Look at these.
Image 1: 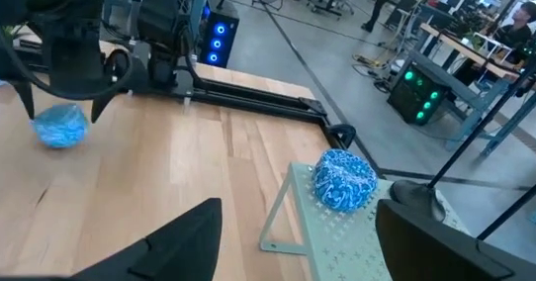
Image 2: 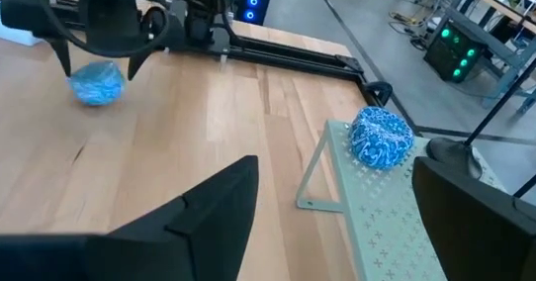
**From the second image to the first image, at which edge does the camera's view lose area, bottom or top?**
bottom

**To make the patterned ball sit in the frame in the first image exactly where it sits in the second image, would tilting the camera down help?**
yes

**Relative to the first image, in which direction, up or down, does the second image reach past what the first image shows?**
down

